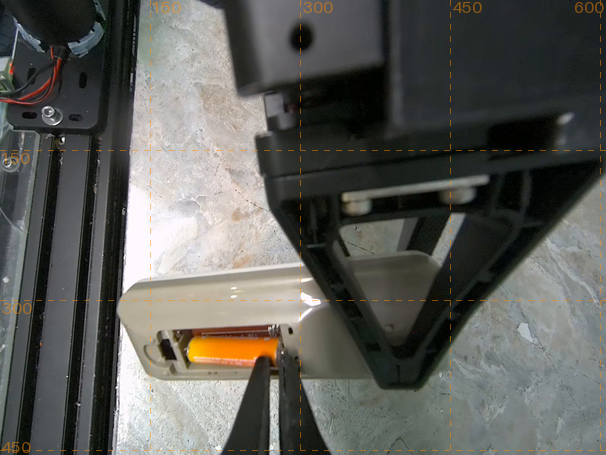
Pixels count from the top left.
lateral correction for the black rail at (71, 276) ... left
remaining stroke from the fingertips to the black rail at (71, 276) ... 4.2 in
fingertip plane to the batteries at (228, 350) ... 0.4 in
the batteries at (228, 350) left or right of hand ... left
